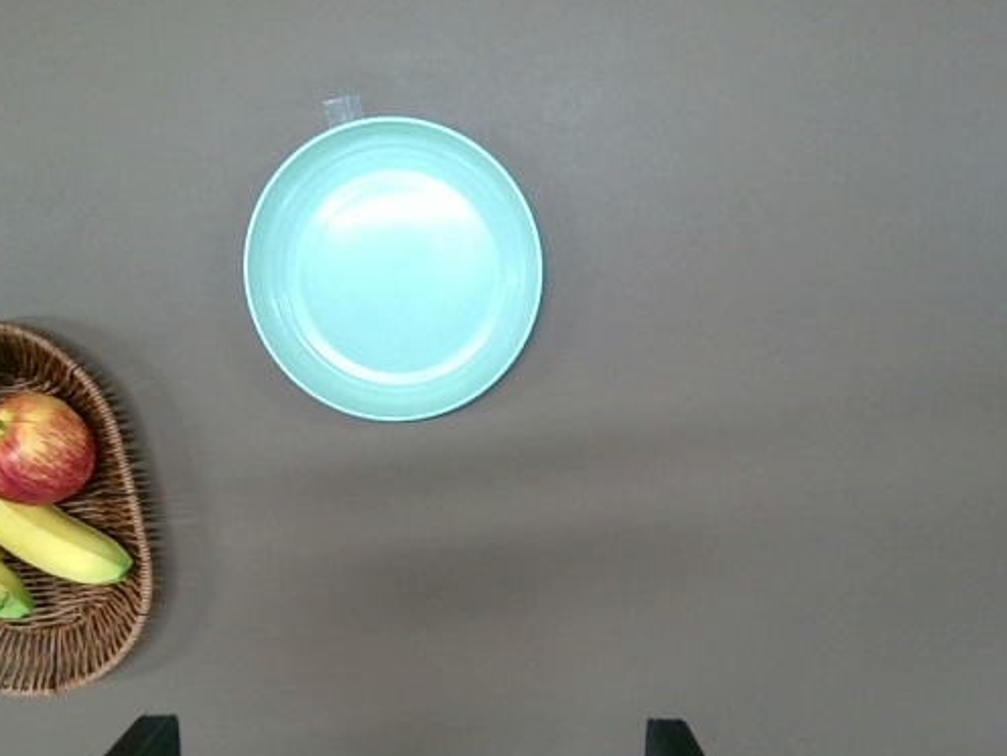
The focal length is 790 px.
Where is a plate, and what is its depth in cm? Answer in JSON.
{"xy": [392, 271], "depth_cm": 53.5}
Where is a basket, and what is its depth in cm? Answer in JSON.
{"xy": [82, 626], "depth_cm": 58.4}
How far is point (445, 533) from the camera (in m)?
0.58
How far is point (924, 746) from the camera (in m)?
0.60
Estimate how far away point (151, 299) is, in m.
0.55
